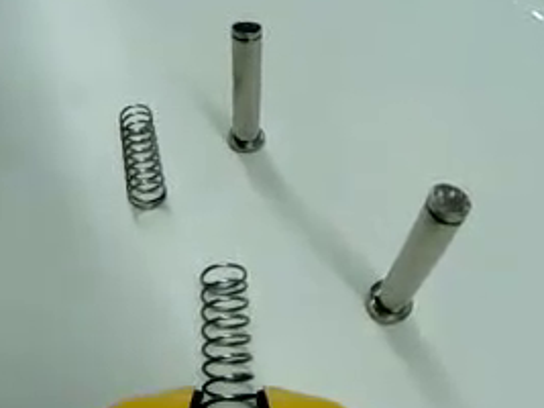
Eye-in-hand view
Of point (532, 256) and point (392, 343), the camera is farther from point (532, 256).
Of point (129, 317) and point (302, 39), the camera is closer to point (129, 317).
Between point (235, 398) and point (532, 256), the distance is 13.4 centimetres.
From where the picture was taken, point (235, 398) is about 12.0 centimetres away.
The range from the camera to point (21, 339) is 12.5 centimetres.
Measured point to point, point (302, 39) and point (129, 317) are 19.6 centimetres apart.
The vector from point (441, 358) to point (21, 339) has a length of 14.4 centimetres.
